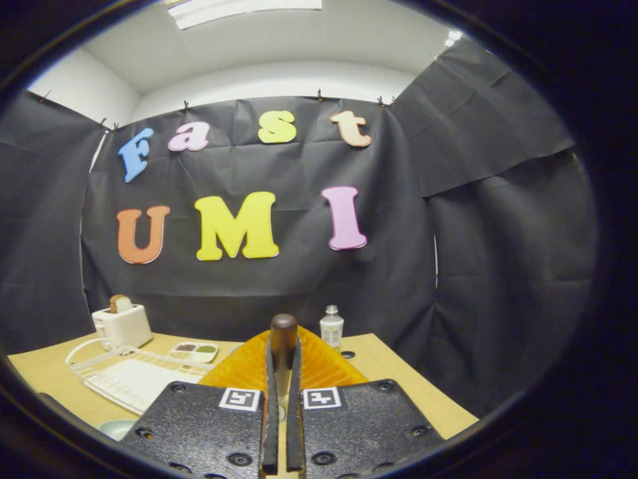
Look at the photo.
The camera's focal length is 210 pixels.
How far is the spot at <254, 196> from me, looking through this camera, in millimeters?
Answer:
850 mm.
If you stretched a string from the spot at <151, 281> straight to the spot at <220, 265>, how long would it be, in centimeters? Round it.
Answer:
35 cm.
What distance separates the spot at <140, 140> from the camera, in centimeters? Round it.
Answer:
76 cm.
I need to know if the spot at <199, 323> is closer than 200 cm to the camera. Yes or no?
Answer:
Yes.
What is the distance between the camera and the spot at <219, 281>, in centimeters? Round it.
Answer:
77 cm.
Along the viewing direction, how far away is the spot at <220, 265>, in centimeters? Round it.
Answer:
78 cm.
